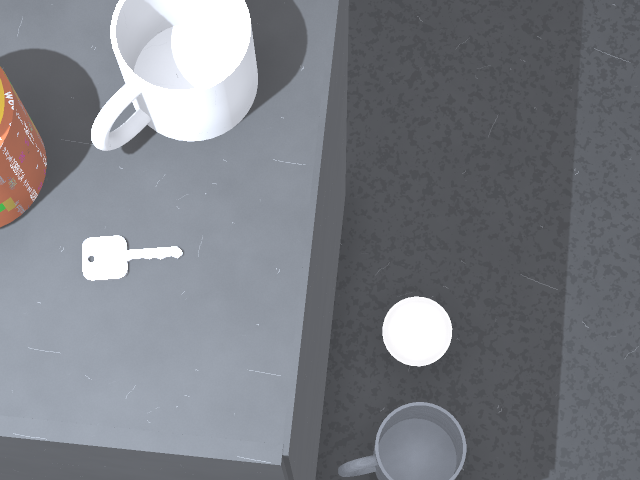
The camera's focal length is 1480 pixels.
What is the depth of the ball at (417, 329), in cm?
143.6
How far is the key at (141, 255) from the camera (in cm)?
87.3
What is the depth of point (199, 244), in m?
0.862
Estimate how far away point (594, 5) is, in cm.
157.9
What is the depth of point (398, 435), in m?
1.450
